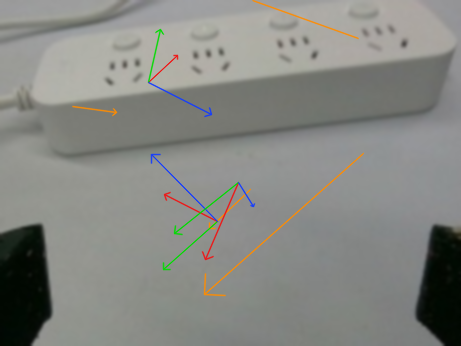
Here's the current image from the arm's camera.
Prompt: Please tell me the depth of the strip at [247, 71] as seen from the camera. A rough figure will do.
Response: The depth of the strip at [247, 71] is 20 cm.

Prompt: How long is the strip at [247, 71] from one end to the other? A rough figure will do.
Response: The longest measurement of the strip at [247, 71] is around 20 cm.

